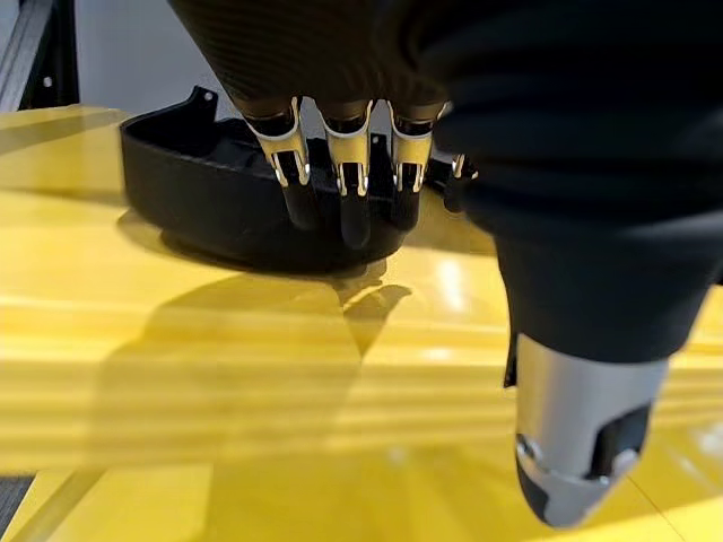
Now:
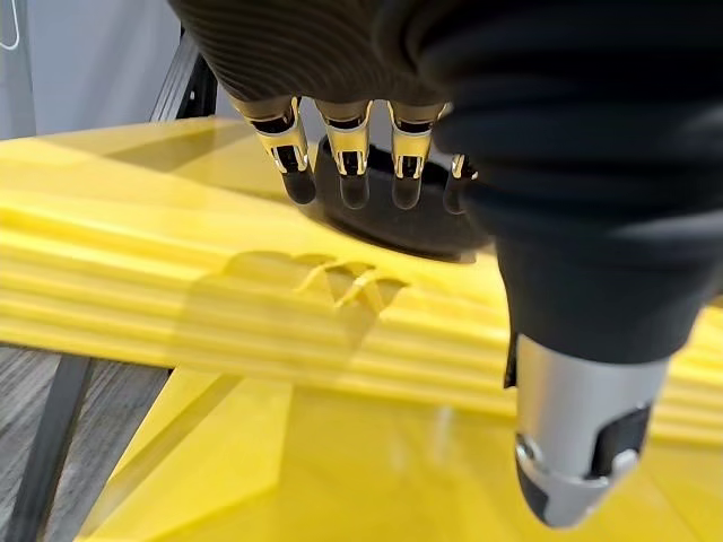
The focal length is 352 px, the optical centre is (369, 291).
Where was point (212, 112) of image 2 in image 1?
[76, 101]
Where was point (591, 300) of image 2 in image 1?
on the gripper
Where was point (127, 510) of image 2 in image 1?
out of view
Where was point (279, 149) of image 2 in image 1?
on the gripper
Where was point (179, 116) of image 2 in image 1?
[23, 109]
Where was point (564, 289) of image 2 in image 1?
on the gripper
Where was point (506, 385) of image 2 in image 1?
on the gripper
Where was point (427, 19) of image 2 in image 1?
on the gripper
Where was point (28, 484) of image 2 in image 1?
out of view
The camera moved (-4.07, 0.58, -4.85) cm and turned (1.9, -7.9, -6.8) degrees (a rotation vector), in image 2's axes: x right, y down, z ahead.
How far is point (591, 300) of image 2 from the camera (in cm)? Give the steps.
In image 1: it moves with the camera, so can't triangulate
Depth ≈ 5.3 cm
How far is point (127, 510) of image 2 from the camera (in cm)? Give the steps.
In image 1: out of view, so can't triangulate
Depth ≈ 32.8 cm
